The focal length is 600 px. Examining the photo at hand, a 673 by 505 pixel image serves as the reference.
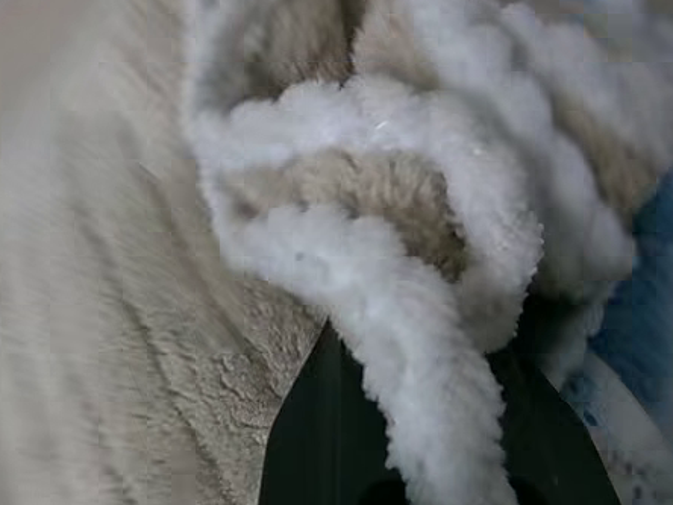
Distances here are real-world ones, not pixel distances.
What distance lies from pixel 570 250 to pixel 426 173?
0.020 meters

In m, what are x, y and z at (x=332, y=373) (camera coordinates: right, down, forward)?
(0.000, 0.013, 0.064)

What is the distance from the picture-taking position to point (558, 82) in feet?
0.247

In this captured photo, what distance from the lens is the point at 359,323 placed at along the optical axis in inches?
2.56

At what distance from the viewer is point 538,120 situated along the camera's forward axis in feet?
0.231

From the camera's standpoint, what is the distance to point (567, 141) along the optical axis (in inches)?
2.82

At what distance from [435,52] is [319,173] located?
0.072ft

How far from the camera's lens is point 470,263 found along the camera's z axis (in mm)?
66

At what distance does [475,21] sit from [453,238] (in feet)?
0.096

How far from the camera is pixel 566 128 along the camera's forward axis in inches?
2.93

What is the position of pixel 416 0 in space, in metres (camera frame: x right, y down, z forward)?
(0.011, -0.034, 0.080)

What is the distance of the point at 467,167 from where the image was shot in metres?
0.066

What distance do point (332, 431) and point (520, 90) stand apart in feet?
0.147

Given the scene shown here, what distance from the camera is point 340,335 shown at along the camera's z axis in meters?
0.066

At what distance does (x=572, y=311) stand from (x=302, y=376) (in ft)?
0.115

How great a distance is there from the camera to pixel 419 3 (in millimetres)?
80

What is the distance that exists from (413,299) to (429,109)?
22mm

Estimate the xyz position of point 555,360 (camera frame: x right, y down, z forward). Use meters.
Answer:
(0.028, 0.014, 0.078)
